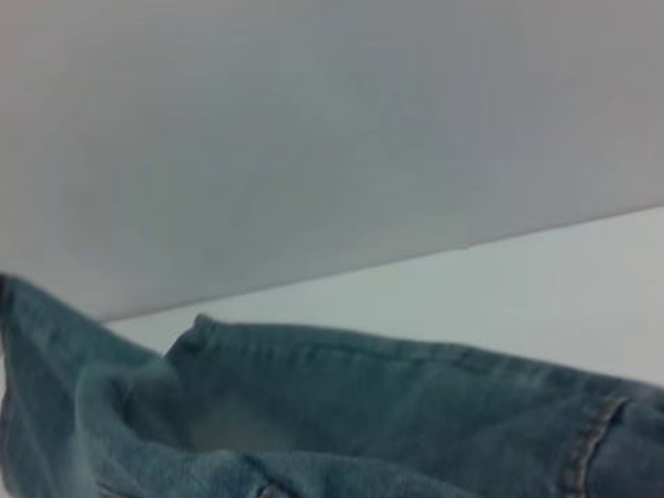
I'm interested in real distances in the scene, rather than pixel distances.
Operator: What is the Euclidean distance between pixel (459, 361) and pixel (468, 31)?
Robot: 155 millimetres
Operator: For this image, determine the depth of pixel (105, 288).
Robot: 737 millimetres
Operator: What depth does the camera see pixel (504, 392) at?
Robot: 375 millimetres
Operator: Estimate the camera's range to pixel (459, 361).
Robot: 411 millimetres
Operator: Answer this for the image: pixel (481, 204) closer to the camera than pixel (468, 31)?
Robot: no
